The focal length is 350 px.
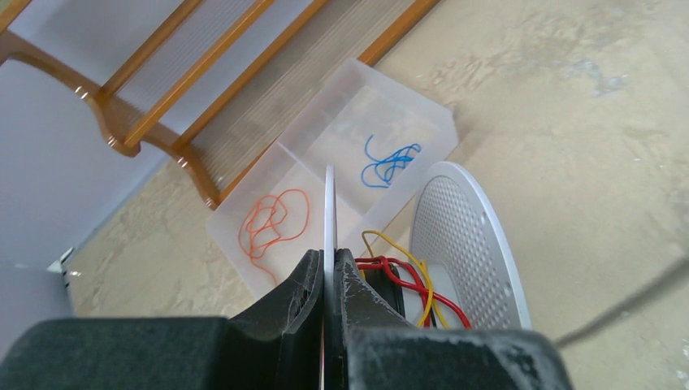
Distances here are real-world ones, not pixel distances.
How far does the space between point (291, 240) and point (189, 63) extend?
316mm

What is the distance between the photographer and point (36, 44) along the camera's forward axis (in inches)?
17.28

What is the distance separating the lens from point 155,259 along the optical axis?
54.7cm

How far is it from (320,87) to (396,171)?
0.659 ft

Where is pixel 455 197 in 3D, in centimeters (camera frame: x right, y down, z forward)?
(5.3, -0.1, 17.5)

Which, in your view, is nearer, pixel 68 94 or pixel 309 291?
pixel 309 291

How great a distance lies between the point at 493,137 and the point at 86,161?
0.630 meters

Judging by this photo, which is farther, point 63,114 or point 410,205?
point 63,114

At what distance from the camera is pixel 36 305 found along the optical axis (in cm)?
59.8

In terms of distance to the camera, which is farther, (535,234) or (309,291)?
(535,234)

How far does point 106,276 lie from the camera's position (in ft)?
1.909

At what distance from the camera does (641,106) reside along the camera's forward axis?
0.342m

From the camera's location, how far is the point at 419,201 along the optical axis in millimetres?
229

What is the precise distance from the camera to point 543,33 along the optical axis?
41.1 centimetres

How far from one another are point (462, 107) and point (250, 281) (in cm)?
32.5

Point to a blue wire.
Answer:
(388, 162)

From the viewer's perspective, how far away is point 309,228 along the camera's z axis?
446 millimetres

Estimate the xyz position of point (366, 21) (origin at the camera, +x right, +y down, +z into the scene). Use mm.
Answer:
(25, -273, 537)

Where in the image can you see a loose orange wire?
(272, 223)
